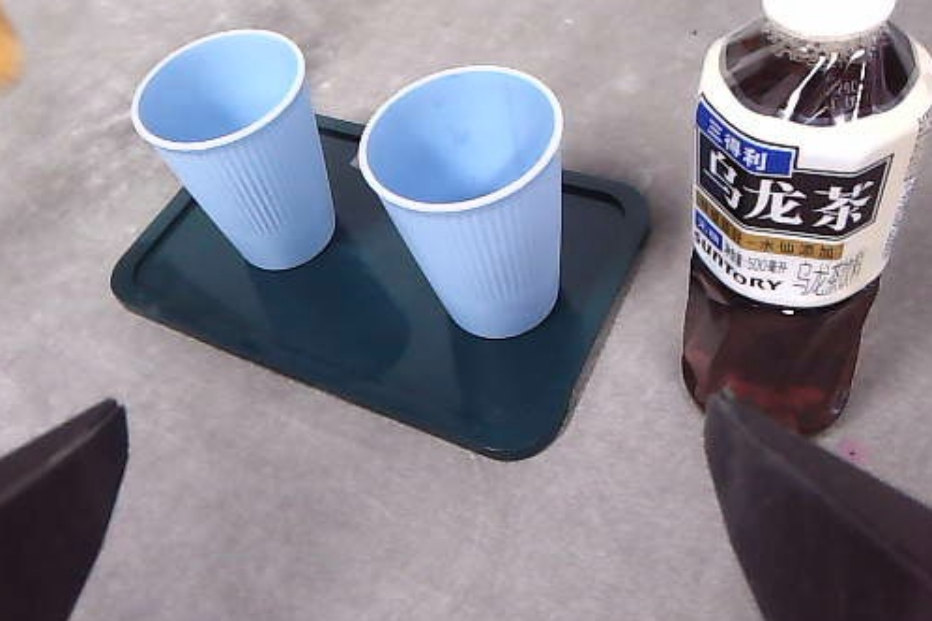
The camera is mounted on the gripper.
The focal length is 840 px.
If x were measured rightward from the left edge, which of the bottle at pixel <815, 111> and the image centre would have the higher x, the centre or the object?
The object

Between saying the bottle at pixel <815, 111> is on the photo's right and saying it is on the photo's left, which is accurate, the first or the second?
The first

